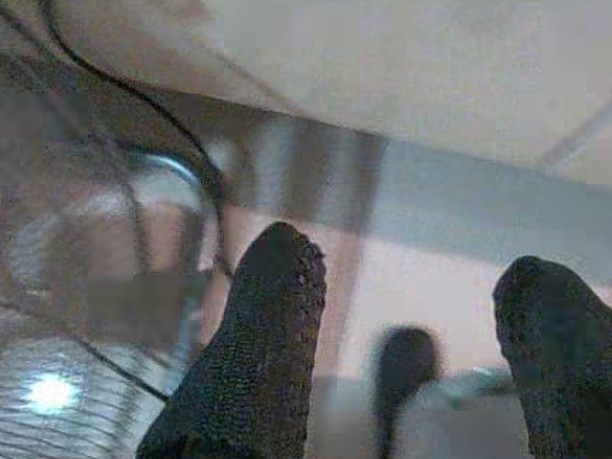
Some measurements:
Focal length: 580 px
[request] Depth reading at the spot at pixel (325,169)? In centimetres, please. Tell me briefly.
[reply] I'd say 64.4 cm.
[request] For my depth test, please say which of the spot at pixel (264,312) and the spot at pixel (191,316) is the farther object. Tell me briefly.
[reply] My answer is the spot at pixel (191,316).
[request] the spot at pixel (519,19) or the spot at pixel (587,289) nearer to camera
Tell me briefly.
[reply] Looks like the spot at pixel (587,289).
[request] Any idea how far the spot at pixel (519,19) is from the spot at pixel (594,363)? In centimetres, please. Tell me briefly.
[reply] Close to 30.2 cm.
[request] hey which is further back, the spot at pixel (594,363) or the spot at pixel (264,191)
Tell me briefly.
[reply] It would be the spot at pixel (264,191).
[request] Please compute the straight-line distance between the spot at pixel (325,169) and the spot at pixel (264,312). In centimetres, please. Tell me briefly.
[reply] I get 57.3 cm.
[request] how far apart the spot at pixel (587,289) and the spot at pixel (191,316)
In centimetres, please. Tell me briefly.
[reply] 56.9 cm
